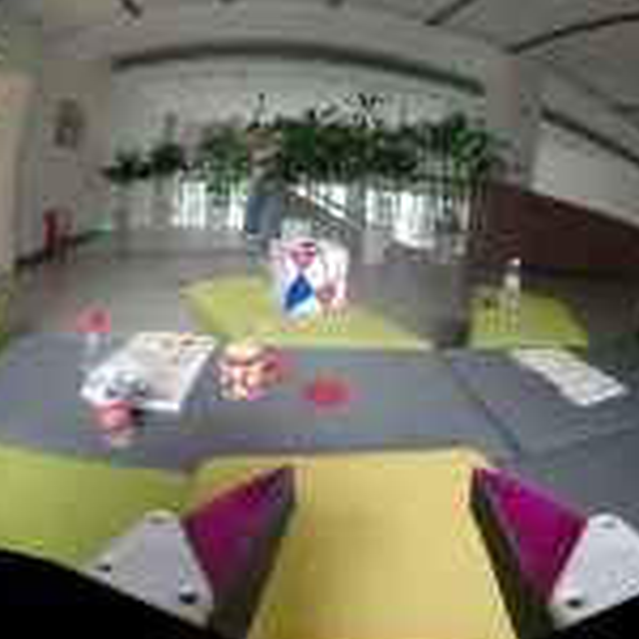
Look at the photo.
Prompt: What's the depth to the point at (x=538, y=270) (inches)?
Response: 189.2 inches

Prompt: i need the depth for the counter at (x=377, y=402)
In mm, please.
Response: 743 millimetres

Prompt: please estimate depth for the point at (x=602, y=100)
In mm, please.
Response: 3635 millimetres

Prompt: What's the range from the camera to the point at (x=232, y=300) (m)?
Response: 1.301 metres

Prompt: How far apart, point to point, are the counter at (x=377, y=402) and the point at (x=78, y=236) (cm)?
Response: 609.2 centimetres

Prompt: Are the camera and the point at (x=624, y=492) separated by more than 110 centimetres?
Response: Nope

